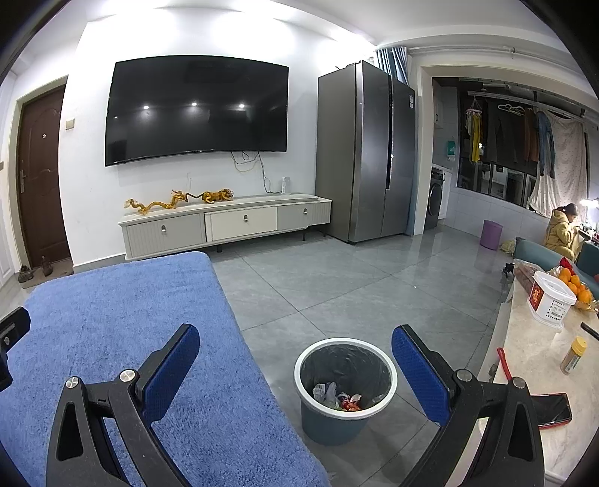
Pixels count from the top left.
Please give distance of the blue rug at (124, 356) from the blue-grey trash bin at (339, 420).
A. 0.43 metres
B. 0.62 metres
A

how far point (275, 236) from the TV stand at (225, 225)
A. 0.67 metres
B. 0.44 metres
A

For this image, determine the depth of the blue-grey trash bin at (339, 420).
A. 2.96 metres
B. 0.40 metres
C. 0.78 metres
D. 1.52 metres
B

